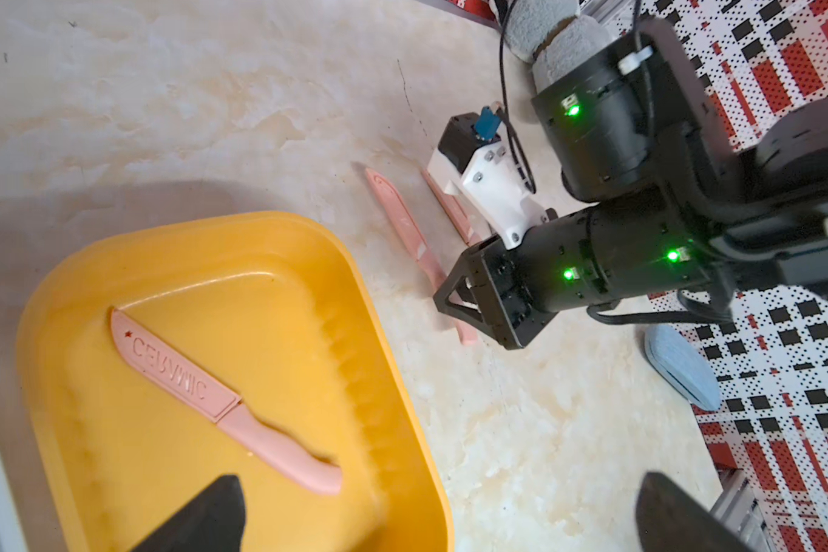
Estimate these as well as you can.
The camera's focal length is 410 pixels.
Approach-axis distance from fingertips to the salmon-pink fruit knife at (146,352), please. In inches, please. 5.1 in
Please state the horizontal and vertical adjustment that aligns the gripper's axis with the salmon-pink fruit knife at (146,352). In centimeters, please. left by 17.1 cm / down by 6.5 cm
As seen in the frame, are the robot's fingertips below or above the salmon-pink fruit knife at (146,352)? below
